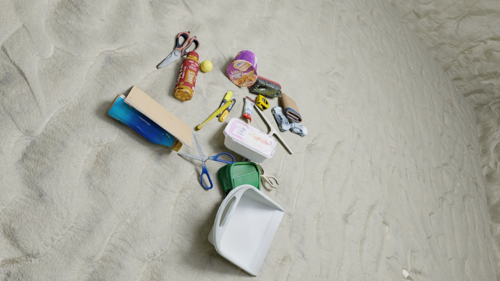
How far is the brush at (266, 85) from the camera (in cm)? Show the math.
Opposite edges: (253, 83), (280, 94)
True size across the view: about 11.4 cm
Size in the image = sqrt((280 - 253)^2 + (94 - 83)^2) = 29 px
Focal length: about 360 px
Depth = focal length * true size / size in the image = 360 * 11.4 / 29 = 141.5 cm
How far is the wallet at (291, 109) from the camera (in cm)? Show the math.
Opposite edges: (284, 93), (295, 122)
True size across the view: about 12.5 cm
Size in the image = sqrt((295 - 284)^2 + (122 - 93)^2) = 31 px
Depth = focal length * true size / size in the image = 360 * 12.5 / 31 = 145.2 cm
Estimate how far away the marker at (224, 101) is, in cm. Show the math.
Opposite edges: (230, 91), (216, 117)
True size across the view: about 10.2 cm
Size in the image = sqrt((230 - 216)^2 + (117 - 91)^2) = 30 px
Depth = focal length * true size / size in the image = 360 * 10.2 / 30 = 122.4 cm
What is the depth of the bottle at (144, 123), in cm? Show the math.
Opposite edges: (111, 103), (180, 148)
True size across the view: about 22.5 cm
Size in the image = sqrt((180 - 111)^2 + (148 - 103)^2) = 82 px
Depth = focal length * true size / size in the image = 360 * 22.5 / 82 = 98.8 cm
